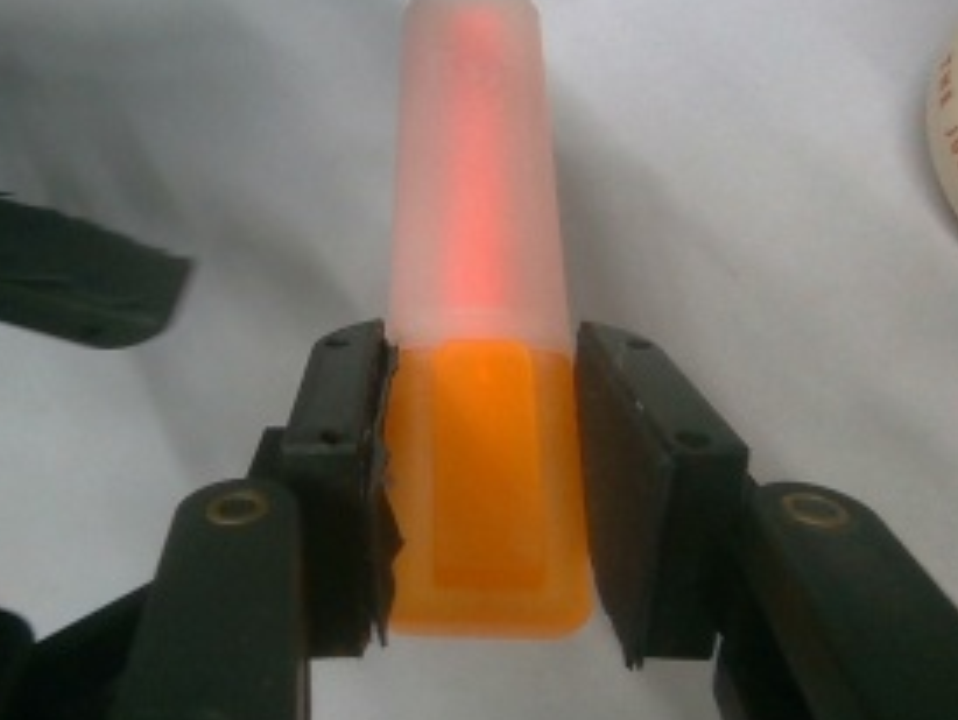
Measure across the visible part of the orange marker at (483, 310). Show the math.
Actual size ~ 2.1 cm
Edges: (388, 314), (563, 308)
Size in pixels = sqrt((563 - 388)**2 + (314 - 308)**2) = 175 px
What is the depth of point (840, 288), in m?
0.168
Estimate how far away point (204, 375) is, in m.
0.194
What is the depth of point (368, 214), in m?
0.200
